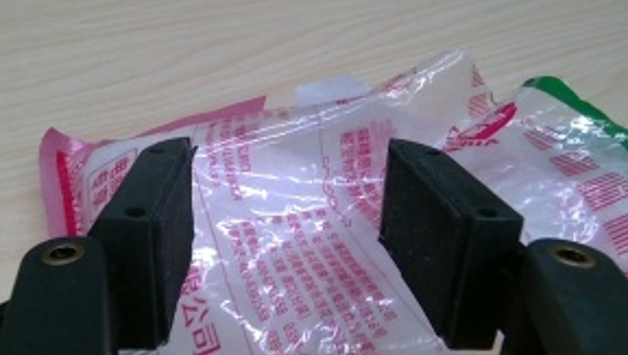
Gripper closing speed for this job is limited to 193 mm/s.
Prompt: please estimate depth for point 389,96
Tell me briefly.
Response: Measured from the camera, point 389,96 is 16.8 cm away.

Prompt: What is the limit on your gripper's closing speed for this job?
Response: The closing speed is limited to 193 mm/s.

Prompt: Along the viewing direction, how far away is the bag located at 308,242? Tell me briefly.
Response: The camera sees the bag located at 308,242 at a depth of 15.0 cm.

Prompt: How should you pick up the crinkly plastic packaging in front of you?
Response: Close your fingers gently on a fold of the plastic and lift slowly so it doesn't slip or tear.

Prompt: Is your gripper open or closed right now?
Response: It is open.

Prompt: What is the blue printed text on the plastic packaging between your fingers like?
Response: The printing there isn't blue; it is pinkish-red and looks like Chinese characters.

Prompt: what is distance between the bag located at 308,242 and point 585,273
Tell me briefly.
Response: Taking depth into account, the bag located at 308,242 and point 585,273 are 8.8 cm apart.

